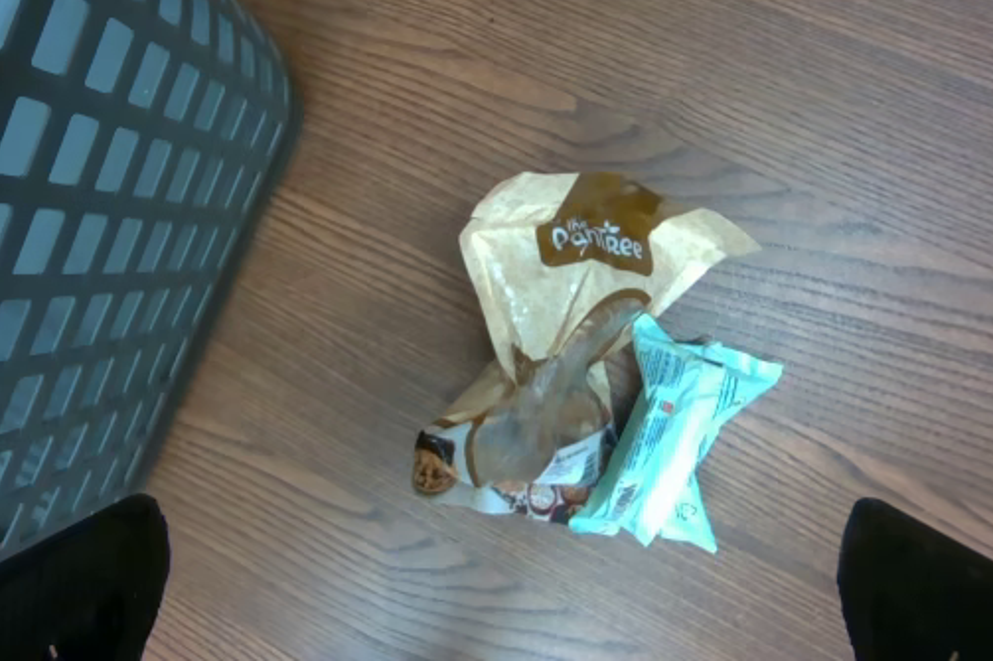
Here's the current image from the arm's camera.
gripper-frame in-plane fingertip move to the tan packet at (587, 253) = 1.7 inches to the right and 1.6 inches down
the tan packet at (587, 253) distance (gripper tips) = 9.1 inches
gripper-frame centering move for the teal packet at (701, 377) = 4.2 inches to the right and 4.2 inches down
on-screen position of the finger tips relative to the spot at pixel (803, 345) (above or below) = below
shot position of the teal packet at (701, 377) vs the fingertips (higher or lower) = higher
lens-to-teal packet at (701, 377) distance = 13.1 inches
